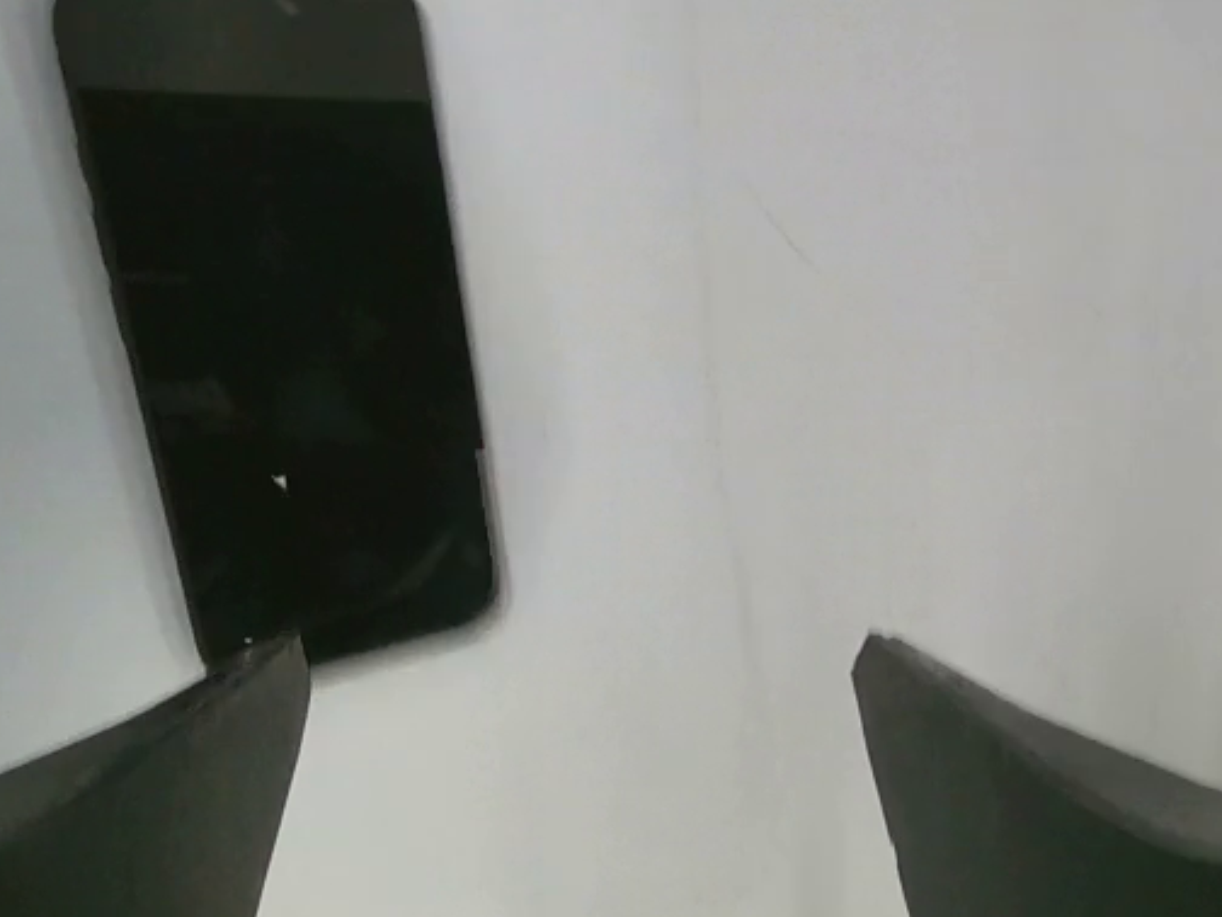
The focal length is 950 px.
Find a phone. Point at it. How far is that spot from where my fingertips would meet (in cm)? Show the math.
Where the fingertips would meet: at (578, 637), depth ≈ 14.9 cm
Phone: at (250, 103), depth ≈ 19.1 cm
Ahead = object depth - fingertip depth = 19.1 - 14.9 = 4.2 cm
Right of the fingertips ≈ -6.7 cm
Down from the fingertips ≈ -10.3 cm
Distance = sqrt(ahead^2 + right^2 + down^2) = sqrt(4.2^2 + (-6.7)^2 + (-10.3)^2) = 13.0 cm
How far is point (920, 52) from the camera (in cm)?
27.2
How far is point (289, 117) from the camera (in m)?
0.194
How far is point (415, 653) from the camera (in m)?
0.232
